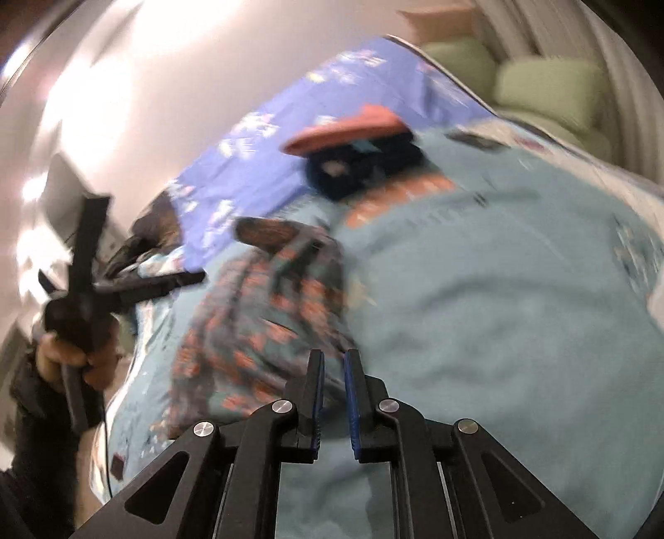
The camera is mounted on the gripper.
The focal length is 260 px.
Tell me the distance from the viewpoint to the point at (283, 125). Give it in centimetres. Somewhere near 97.7 centimetres.
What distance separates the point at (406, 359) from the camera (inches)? 6.6 inches.
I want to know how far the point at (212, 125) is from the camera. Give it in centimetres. Maybe 110.5 centimetres.
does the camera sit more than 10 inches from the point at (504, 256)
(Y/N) N
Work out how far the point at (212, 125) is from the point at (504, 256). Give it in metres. Roughly 1.544 metres in a straight line.
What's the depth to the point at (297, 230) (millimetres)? About 286 millimetres from the camera.
